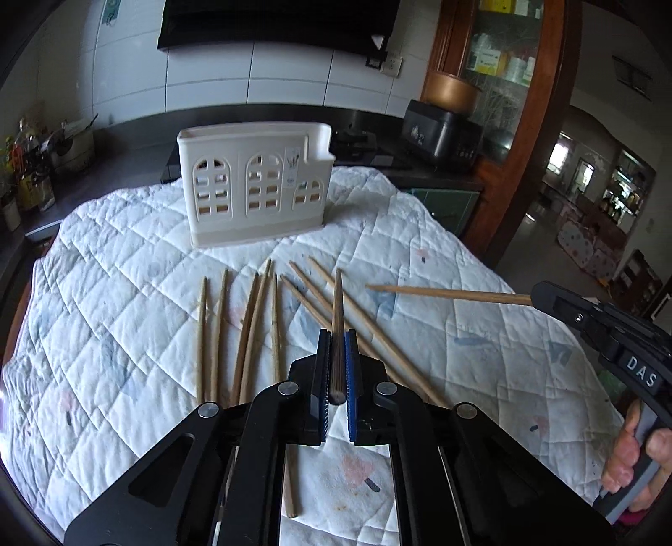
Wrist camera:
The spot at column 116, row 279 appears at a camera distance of 9.1 inches.
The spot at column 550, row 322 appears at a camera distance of 11.0 inches.
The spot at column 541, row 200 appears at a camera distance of 142.9 inches.
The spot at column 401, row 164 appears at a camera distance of 31.9 inches.
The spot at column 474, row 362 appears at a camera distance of 9.4 inches.
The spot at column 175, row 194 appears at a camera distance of 15.4 inches.
